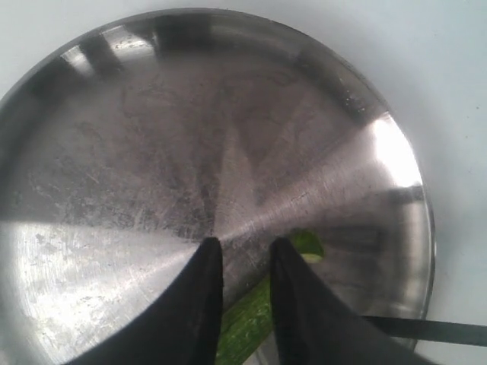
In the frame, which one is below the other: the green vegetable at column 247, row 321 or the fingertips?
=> the green vegetable at column 247, row 321
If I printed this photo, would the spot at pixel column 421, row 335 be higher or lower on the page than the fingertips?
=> lower
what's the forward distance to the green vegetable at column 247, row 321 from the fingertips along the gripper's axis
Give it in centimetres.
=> about 4.7 centimetres
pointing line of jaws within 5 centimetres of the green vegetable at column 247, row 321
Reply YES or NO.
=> NO
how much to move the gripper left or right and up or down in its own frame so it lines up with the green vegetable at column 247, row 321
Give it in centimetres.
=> right: 0.1 centimetres and down: 6.6 centimetres
